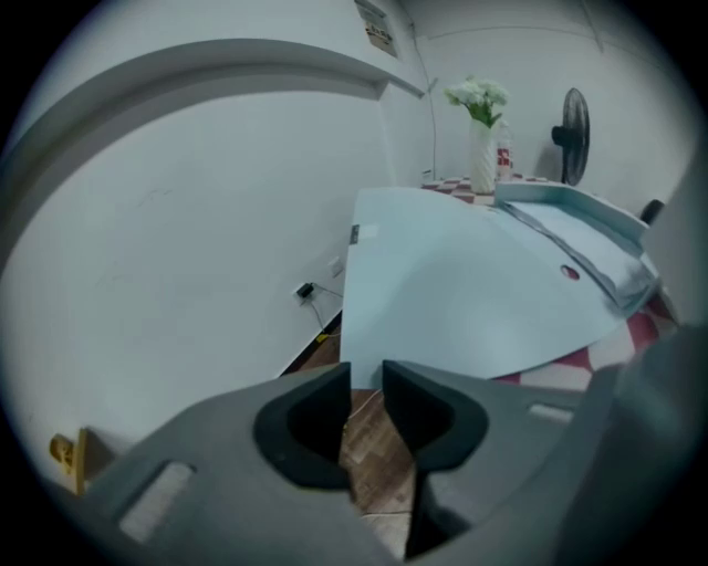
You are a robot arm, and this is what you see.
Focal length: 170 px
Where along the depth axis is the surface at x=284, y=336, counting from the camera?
Roughly 0.779 meters.
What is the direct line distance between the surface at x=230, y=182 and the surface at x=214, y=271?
Roughly 0.318 meters.
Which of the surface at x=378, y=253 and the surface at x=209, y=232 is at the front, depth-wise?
The surface at x=378, y=253.
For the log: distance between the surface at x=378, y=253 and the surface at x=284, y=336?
Roughly 0.793 meters.
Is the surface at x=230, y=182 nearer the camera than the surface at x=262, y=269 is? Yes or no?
Yes.
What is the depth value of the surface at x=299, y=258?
Roughly 0.748 meters.
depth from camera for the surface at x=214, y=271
Roughly 0.481 meters.
